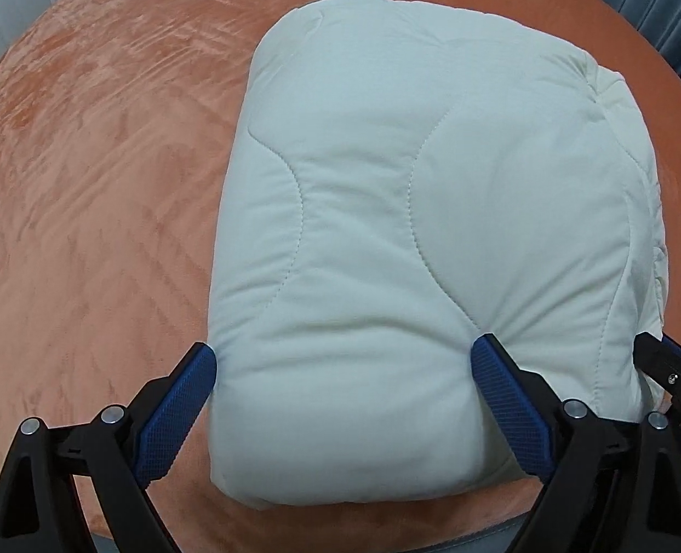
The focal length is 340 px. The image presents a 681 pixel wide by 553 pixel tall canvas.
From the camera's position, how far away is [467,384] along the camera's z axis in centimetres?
10.1

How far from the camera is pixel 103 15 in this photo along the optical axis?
318 mm

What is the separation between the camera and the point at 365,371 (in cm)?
9.9

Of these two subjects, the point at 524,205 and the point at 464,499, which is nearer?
the point at 524,205

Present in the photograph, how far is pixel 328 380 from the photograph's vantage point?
0.099 metres

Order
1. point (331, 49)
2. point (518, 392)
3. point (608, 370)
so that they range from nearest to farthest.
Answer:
point (518, 392) → point (608, 370) → point (331, 49)

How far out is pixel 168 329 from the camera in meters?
0.170

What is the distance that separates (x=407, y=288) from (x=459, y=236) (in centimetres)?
2.6

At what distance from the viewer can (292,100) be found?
128 mm

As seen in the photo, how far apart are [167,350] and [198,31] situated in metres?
0.344

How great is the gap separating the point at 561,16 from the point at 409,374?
74.4 cm

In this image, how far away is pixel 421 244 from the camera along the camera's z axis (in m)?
0.110

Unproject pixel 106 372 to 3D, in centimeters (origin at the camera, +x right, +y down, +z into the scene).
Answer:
(-13.5, 5.9, 15.6)

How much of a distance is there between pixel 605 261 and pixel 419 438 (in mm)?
96

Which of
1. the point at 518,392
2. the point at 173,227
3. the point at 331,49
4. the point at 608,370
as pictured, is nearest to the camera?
the point at 518,392

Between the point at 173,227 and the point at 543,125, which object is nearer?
the point at 543,125

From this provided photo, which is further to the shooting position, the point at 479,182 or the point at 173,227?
the point at 173,227

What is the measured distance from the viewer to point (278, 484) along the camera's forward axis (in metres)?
0.095

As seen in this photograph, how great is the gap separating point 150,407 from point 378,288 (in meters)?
0.075

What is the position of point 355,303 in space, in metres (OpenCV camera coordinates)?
(0.005, 0.008, 0.104)

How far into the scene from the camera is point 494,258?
4.19 inches

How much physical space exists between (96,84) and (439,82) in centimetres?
35.7

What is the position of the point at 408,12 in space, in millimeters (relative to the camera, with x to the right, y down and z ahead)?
(42, -158, 155)
